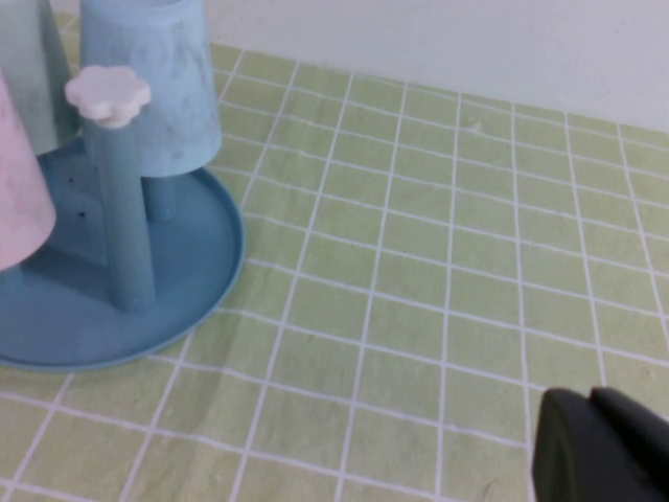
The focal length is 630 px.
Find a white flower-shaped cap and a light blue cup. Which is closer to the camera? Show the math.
White flower-shaped cap: pixel (110, 94), depth ≈ 25.6 cm
Light blue cup: pixel (157, 37), depth ≈ 29.8 cm
Comparison: 25.6 < 29.8
Answer: white flower-shaped cap
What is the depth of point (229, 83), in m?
0.524
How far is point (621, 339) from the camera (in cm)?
41.0
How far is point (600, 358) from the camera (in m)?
0.396
